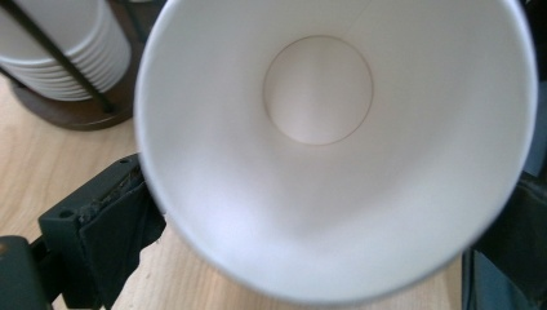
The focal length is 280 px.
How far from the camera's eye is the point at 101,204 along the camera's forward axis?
0.062m

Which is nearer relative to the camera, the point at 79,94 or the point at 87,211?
the point at 87,211

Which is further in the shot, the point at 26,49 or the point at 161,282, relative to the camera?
the point at 161,282

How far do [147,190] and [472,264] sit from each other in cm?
23.4

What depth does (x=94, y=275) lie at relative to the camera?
0.062m

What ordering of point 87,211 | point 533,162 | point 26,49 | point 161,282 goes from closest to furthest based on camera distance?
point 87,211
point 26,49
point 161,282
point 533,162

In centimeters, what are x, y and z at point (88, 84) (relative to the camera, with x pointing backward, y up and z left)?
(-16.9, 4.3, 11.2)

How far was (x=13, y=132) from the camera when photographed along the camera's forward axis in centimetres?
20.2

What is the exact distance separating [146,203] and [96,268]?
19 millimetres

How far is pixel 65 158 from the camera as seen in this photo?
0.660 feet

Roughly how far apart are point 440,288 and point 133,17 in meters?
0.299

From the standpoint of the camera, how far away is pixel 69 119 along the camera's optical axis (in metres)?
0.199

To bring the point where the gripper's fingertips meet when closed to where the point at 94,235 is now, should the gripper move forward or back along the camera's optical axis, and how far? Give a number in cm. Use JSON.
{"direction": "back", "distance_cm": 5.1}

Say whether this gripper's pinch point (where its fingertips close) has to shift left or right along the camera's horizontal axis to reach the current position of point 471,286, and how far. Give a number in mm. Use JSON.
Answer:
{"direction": "right", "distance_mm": 135}

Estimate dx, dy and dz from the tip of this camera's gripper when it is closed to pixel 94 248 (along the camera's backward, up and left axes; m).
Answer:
(0.050, -0.019, 0.049)

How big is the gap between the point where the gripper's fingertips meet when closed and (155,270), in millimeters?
138

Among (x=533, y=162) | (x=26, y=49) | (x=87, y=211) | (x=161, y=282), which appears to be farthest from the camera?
(x=533, y=162)

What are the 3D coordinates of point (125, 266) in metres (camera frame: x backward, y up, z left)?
(-0.072, -0.029, 0.038)

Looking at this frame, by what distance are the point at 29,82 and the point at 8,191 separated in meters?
0.076

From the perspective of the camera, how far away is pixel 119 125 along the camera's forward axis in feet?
0.697

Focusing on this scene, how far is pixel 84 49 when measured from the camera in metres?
0.169

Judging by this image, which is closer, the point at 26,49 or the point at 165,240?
the point at 26,49

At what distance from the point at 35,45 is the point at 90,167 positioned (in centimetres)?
8.4

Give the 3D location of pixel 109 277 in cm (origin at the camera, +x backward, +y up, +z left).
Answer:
(-6.6, -2.9, 3.9)

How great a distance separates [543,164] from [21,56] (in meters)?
0.348

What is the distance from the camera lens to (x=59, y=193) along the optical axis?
19.3 cm

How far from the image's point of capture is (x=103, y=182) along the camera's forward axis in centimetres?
6.8
